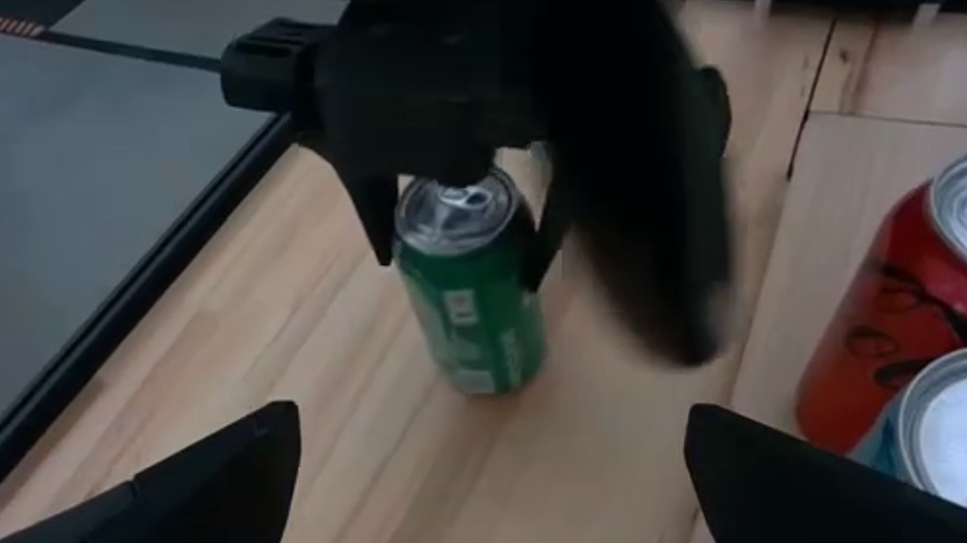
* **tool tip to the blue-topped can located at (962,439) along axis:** 0.012 m
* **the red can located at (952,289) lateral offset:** 0.122 m right
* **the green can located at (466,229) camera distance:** 0.261 m
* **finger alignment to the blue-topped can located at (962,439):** 0.093 m right and 0.008 m down
